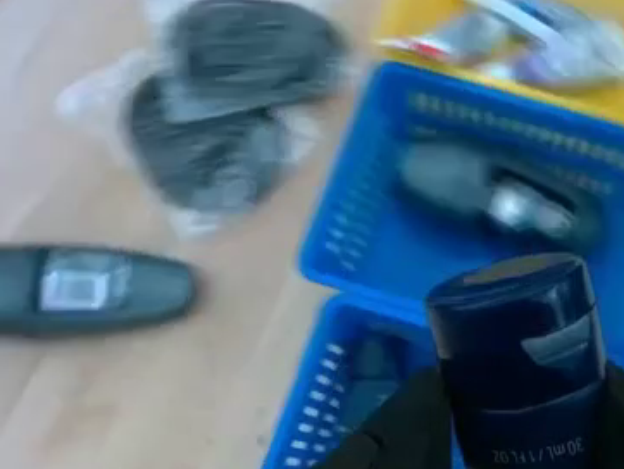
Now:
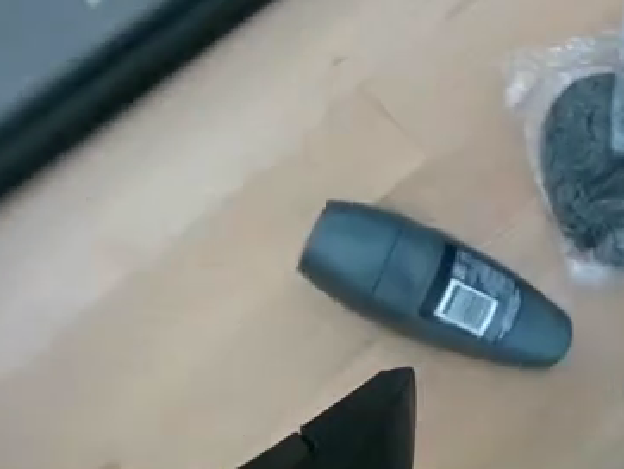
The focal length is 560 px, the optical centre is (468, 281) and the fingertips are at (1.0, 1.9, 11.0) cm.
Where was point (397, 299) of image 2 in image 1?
[1, 309]
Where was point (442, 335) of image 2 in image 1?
[72, 323]
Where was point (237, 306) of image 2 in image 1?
out of view
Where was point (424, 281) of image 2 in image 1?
[22, 286]
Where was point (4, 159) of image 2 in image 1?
out of view
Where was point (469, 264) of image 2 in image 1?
[66, 257]
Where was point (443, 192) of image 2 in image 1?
[63, 215]
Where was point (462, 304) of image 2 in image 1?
[70, 290]
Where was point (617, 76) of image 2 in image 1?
[168, 65]
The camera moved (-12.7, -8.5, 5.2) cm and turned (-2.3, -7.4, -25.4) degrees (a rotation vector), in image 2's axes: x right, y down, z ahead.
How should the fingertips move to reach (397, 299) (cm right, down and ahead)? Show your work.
In image 1: (1, 309)
Lens distortion: small
With the camera's turn undone = (1, 309) rotated by (2.3, 7.4, 25.4) degrees = (142, 115)
Parallax in x = 142 - 397 = -255 px
Pixels from centre = 142 - 468 = -326 px
Depth = (focal length * move right - pixels from centre * move ahead) / parallax = (560 * (-12.7) - (-326) * 5.2) / (-255) = (-7112 - (-1695.2)) / (-255) = -5416.8 / (-255) = 21.2 cm
Right of the camera = (x - centre x) * depth / focal length = (397 - 468) * 21.2 / 560 = -2.7 cm
Down from the camera = (y - centre y) * depth / focal length = (299 - 281) * 21.2 / 560 = 0.7 cm
Offset = (right, down, depth) - fingertips = (-2.7, 0.7, 21.2) - (1.0, 1.9, 11.0) = (-3.7, -1.2, 10.2) cm
Between the fingers? no
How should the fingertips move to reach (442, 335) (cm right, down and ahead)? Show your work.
In image 1: (72, 323)
Lens distortion: small
With the camera's turn undone = (72, 323) rotated by (2.3, 7.4, 25.4) degrees = (192, 153)
Parallax in x = 192 - 442 = -250 px
Pixels from centre = 192 - 468 = -276 px
Depth = (focal length * move right - pixels from centre * move ahead) / parallax = (560 * (-12.7) - (-276) * 5.2) / (-250) = (-7112 - (-1435.2)) / (-250) = -5676.8 / (-250) = 22.7 cm
Right of the camera = (x - centre x) * depth / focal length = (442 - 468) * 22.7 / 560 = -1.1 cm
Down from the camera = (y - centre y) * depth / focal length = (335 - 281) * 22.7 / 560 = 2.2 cm
Offset = (right, down, depth) - fingertips = (-1.1, 2.2, 22.7) - (1.0, 1.9, 11.0) = (-2.1, 0.3, 11.7) cm
Between the fingers? no
